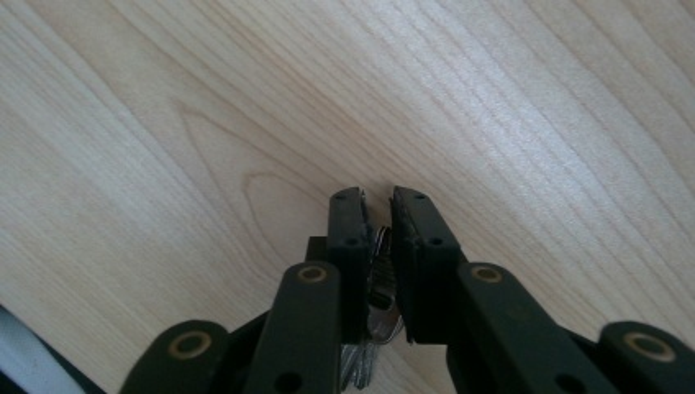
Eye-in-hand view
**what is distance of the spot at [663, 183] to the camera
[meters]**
approx. 0.105 m

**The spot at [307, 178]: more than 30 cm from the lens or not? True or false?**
false

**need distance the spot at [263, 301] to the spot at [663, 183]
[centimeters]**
approx. 12.9 cm

